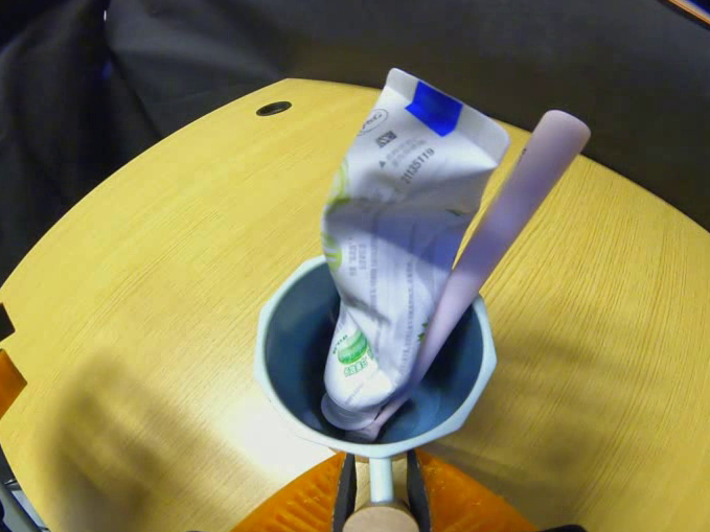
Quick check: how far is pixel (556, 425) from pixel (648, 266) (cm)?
18.5 cm
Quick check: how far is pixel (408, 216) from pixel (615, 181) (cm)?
35.3 cm
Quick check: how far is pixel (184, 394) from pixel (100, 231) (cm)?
26.8 cm
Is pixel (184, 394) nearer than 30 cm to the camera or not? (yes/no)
Yes
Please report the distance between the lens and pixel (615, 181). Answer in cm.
28.0 cm
